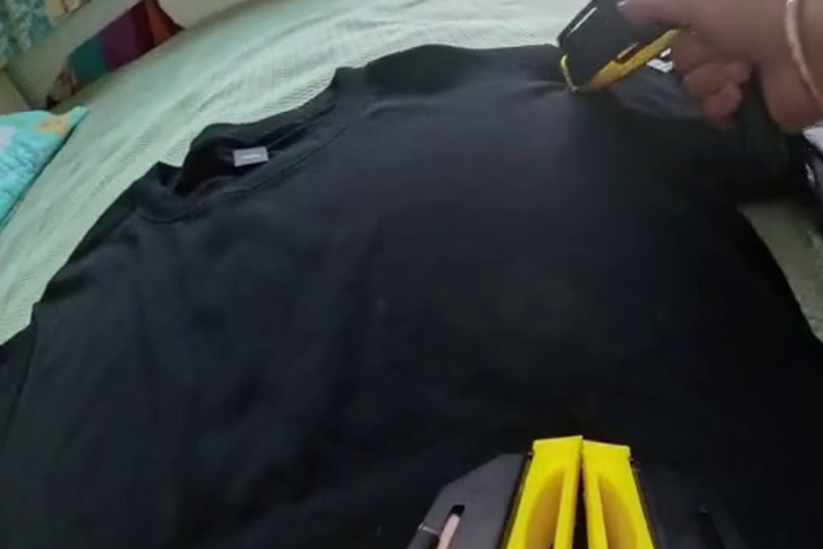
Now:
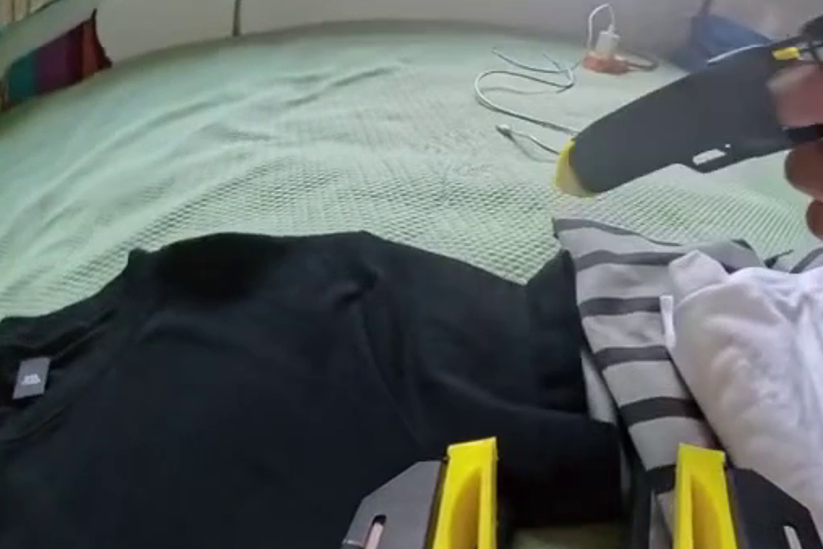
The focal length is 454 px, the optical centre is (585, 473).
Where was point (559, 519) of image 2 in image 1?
[758, 194]
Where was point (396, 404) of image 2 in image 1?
[614, 128]
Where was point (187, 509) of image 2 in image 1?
[452, 187]
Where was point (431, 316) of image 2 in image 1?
[621, 88]
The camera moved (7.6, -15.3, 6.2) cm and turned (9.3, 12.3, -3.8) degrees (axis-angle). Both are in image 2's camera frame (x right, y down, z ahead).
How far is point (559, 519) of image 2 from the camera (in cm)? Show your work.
In image 1: (758, 194)
Lens distortion: too large to triangulate
Depth by eye ≈ 23.2 cm
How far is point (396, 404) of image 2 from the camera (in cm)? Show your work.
In image 1: (614, 128)
Lens distortion: too large to triangulate
Depth by eye ≈ 23.1 cm
